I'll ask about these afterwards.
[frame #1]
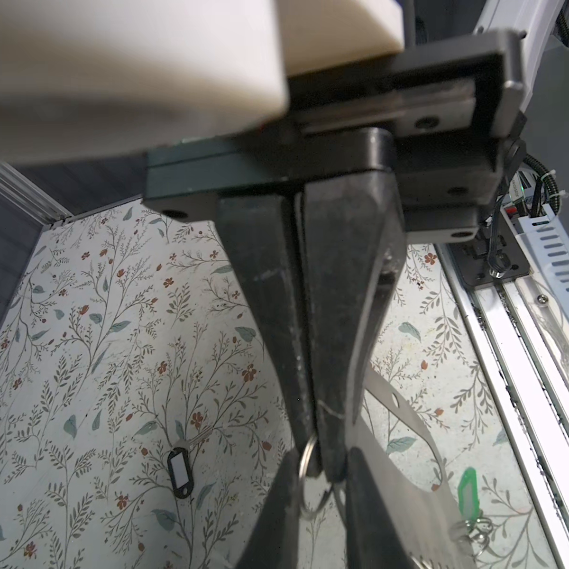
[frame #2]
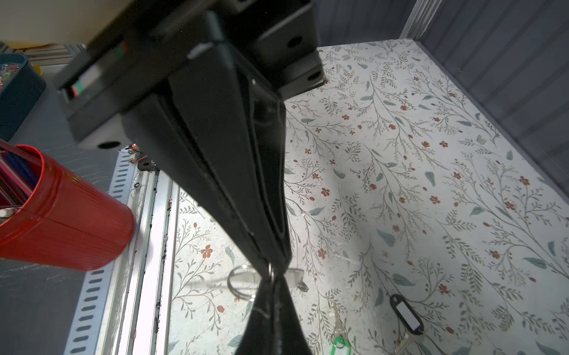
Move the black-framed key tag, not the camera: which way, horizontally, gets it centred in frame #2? left
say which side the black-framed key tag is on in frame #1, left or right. left
